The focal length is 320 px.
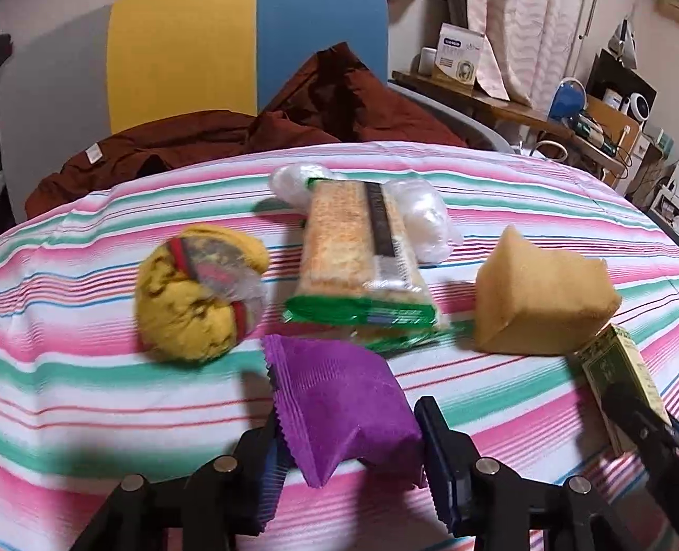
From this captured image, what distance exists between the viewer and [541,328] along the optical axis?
136mm

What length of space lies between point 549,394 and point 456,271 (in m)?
0.099

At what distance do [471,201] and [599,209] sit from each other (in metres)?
0.279

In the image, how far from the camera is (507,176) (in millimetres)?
355

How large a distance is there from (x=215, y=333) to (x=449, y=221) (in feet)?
0.505

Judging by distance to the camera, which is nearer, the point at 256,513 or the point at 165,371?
the point at 256,513

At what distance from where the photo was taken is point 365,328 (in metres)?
0.130

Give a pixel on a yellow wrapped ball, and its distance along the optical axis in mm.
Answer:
(195, 299), 109 mm

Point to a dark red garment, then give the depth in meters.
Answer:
[232, 131], 0.676 meters

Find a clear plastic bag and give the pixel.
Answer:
[425,220]

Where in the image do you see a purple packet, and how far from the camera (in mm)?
[341,398], 90 mm

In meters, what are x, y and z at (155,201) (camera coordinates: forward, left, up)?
(0.238, 0.156, 0.068)

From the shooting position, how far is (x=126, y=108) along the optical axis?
58.0cm

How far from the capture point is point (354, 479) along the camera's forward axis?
0.102m

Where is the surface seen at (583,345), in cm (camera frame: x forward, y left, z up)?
(14.7, -14.4, -3.7)

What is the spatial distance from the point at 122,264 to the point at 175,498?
0.169 metres

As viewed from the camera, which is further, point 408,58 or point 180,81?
point 408,58

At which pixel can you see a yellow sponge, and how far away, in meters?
(540, 299), 0.130 meters

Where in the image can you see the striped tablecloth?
(95, 403)

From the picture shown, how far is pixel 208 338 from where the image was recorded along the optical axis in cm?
11.8

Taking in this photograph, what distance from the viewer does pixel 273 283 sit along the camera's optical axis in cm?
17.8

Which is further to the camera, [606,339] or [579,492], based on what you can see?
[606,339]

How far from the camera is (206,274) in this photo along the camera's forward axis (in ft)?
0.365
